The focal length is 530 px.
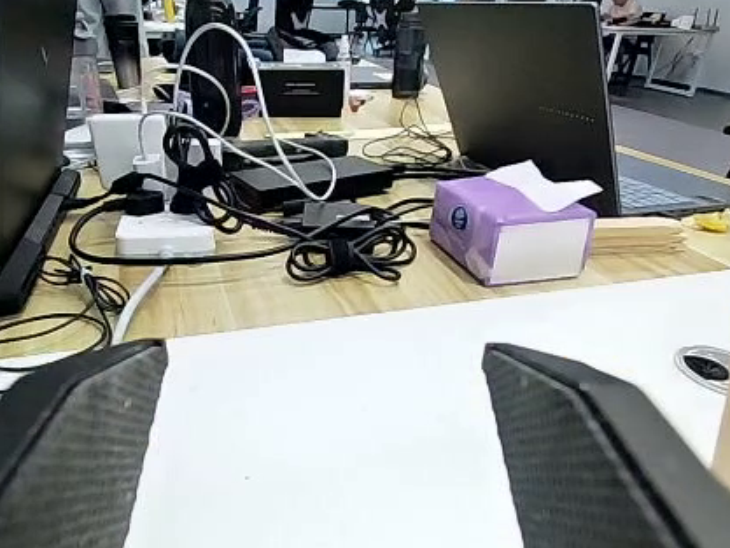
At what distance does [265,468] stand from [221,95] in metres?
0.548

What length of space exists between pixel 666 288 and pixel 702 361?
129 millimetres

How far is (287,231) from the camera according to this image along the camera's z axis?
1.873 ft

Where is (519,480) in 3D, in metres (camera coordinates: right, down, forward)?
(0.025, 0.034, 0.086)

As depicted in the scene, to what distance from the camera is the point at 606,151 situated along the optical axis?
1.971 feet

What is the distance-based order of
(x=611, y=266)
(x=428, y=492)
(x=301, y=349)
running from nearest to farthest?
(x=428, y=492), (x=301, y=349), (x=611, y=266)

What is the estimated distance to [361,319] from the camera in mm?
430

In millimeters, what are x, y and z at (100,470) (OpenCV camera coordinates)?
(-38, 28, 71)

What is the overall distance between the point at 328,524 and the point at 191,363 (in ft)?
0.550

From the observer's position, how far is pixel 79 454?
6.5 cm

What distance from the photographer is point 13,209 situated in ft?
1.408

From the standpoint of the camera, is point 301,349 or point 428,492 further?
point 301,349

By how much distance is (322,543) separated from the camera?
234mm

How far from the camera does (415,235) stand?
0.625m

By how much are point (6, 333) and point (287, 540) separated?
28.8 centimetres

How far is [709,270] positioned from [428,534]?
46.7cm

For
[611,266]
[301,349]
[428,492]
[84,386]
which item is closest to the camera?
[84,386]

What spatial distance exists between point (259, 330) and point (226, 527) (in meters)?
0.185

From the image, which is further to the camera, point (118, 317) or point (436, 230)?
point (436, 230)

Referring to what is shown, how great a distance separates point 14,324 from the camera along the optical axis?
389 mm

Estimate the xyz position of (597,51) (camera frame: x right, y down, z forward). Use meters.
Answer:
(0.222, -0.210, 0.561)

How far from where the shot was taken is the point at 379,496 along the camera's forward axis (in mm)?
263

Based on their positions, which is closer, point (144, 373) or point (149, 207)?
point (144, 373)
